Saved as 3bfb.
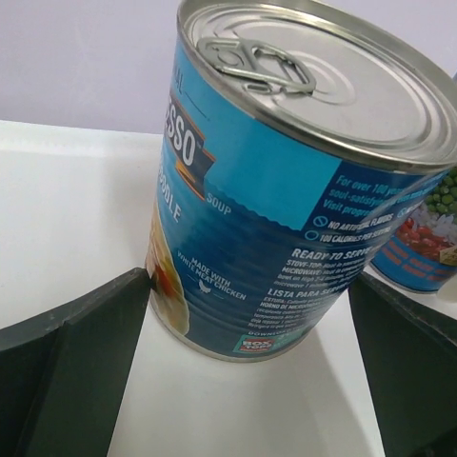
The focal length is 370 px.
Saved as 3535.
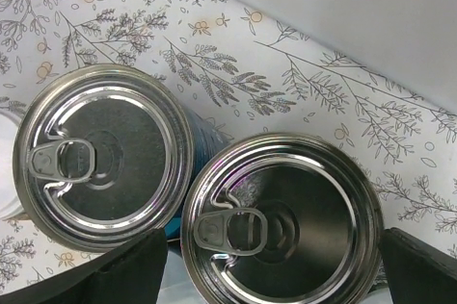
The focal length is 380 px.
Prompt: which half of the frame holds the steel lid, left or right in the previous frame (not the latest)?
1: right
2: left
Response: 1

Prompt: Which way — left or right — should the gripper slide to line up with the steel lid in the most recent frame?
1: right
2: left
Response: 2

